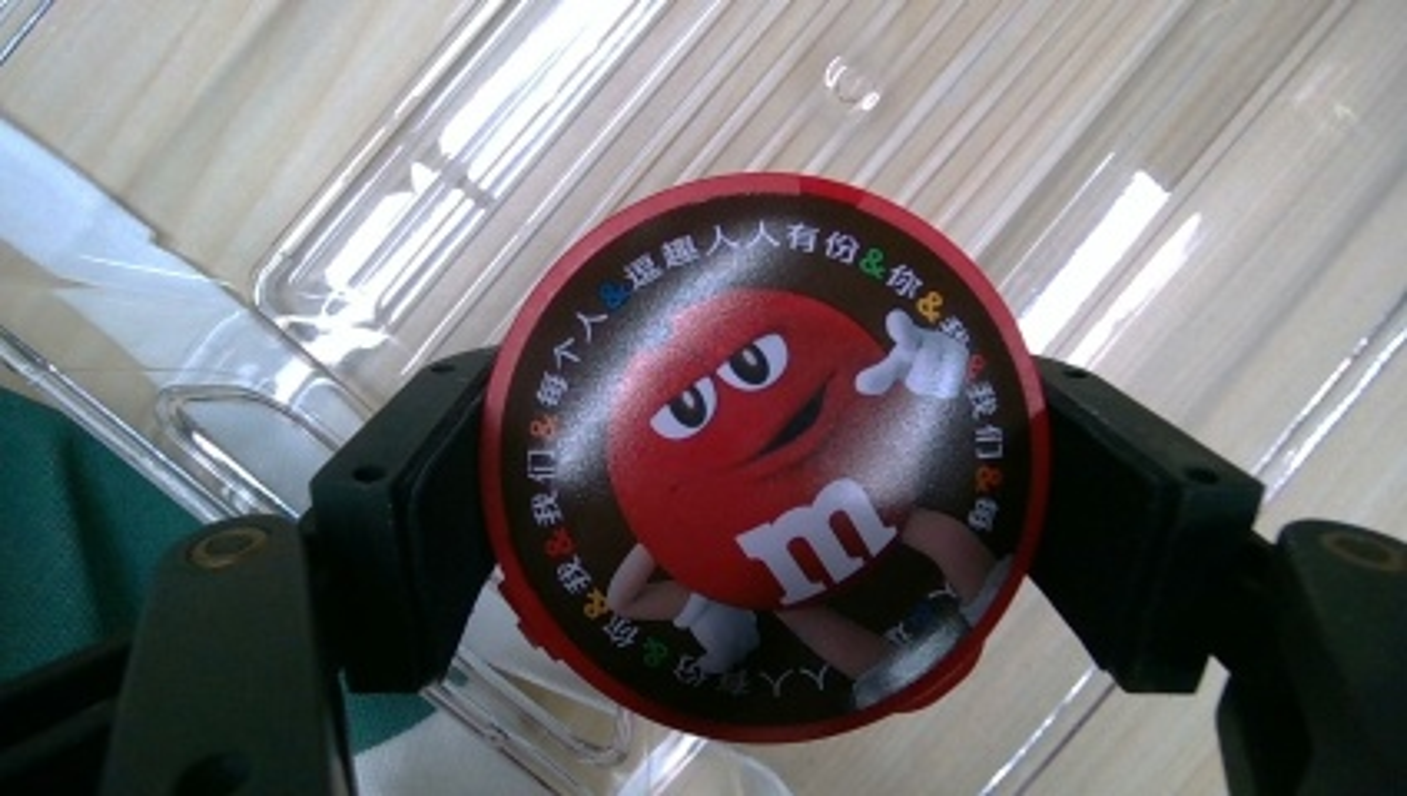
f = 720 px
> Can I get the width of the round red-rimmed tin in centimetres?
About 6.5 centimeters.
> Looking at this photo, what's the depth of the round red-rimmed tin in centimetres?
About 8.1 centimeters.
